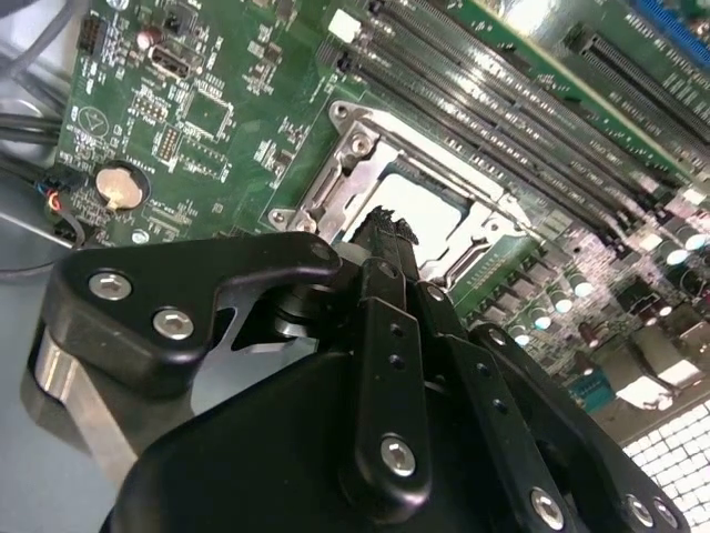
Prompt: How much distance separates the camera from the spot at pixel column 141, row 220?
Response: Approximately 20.6 cm

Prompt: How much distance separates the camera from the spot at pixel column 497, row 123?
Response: Approximately 17.1 cm

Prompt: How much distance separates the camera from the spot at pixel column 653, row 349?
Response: Approximately 21.7 cm

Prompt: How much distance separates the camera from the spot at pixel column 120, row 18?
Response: Approximately 15.7 cm

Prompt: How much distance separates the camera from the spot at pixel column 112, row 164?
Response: Approximately 18.6 cm

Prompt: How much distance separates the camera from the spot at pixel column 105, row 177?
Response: Approximately 18.8 cm

